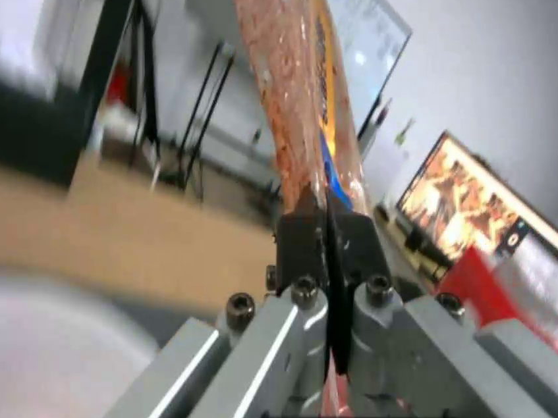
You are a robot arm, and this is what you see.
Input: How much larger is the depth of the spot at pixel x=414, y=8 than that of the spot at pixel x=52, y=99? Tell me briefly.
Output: By about 2.59 m.
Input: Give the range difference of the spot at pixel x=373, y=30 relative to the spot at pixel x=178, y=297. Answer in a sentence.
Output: I'd say 2.55 m.
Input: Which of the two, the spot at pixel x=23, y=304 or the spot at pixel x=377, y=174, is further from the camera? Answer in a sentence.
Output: The spot at pixel x=377, y=174 sits farther back.
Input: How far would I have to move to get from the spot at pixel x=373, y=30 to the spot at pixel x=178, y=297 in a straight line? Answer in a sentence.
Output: I'd say 3.08 m.
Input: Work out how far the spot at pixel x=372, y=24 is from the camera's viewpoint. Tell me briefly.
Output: Roughly 2.99 m.
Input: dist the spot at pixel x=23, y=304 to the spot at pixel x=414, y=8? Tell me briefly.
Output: Best guess: 3.52 m.
